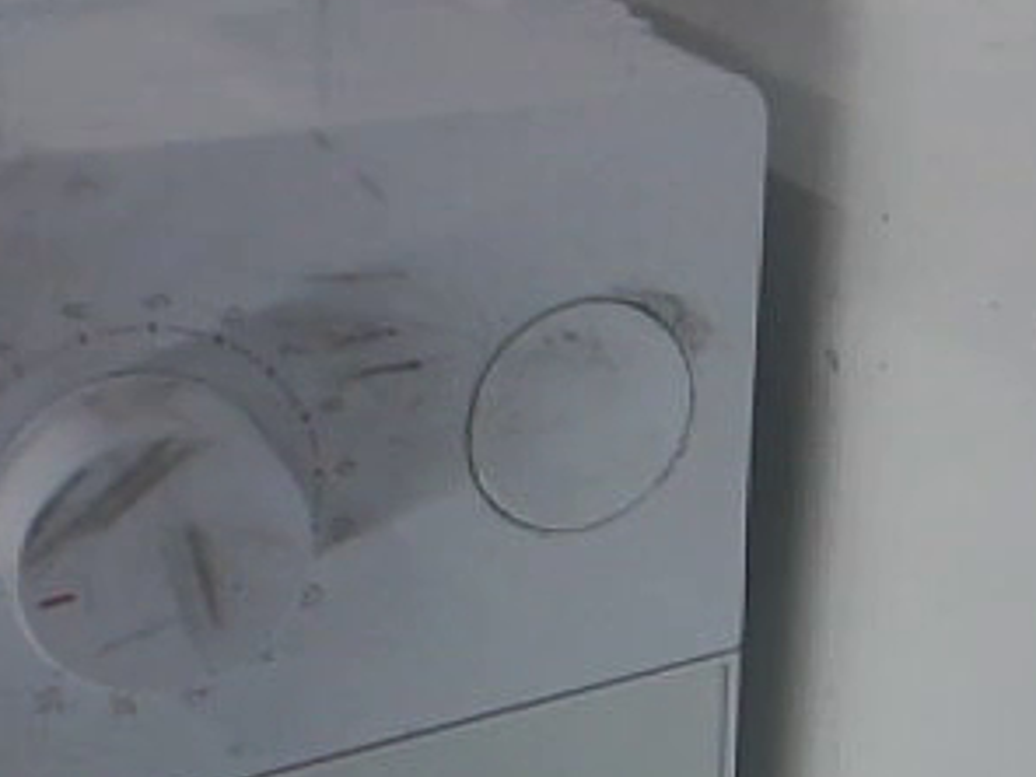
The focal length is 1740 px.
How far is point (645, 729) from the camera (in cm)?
27.4
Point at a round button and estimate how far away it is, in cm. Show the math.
Location: (579, 418)
Endpoints: (493, 502), (666, 329)
Size in the image = sqrt((666 - 493)**2 + (502 - 329)**2) = 245 px
True size ~ 3.4 cm
Distance = focal length * true size / size in the image = 1740 * 3.4 / 245 = 24.1 cm
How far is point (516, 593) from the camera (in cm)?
25.2
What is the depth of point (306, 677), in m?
0.244
